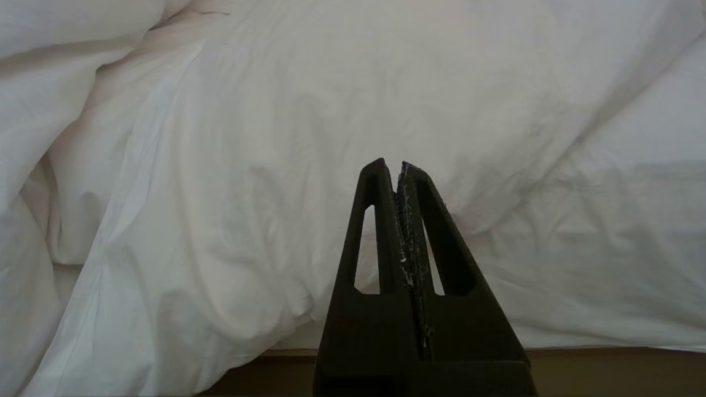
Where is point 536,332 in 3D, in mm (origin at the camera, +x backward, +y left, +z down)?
(-389, -183, 133)

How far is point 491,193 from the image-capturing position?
30.4 cm

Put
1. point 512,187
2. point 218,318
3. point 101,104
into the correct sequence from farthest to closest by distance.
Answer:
point 101,104 → point 512,187 → point 218,318

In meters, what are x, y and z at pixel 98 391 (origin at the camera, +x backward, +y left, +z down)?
(-0.269, 0.167, 0.127)

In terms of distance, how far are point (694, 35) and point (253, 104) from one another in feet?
1.502

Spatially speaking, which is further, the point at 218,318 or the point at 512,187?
the point at 512,187

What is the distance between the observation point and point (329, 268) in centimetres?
27.9

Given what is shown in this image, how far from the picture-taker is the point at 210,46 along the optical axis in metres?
0.364

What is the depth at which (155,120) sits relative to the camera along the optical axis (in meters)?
0.335

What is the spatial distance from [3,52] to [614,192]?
481mm

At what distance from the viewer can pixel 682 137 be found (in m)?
0.336

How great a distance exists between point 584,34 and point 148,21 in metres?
0.405

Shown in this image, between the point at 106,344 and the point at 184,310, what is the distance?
0.056 metres

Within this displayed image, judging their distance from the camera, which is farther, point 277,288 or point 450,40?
point 450,40

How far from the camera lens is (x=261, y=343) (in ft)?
0.941

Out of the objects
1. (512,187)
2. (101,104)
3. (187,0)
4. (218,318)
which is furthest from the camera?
(187,0)

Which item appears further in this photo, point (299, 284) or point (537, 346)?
point (537, 346)

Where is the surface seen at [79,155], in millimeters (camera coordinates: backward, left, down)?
(-338, 227, -36)

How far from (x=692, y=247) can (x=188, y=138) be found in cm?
42.8

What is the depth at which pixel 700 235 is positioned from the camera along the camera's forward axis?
0.325m

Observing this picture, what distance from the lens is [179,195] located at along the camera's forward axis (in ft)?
0.955

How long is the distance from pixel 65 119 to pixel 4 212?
0.276 feet

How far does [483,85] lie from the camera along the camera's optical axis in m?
0.301
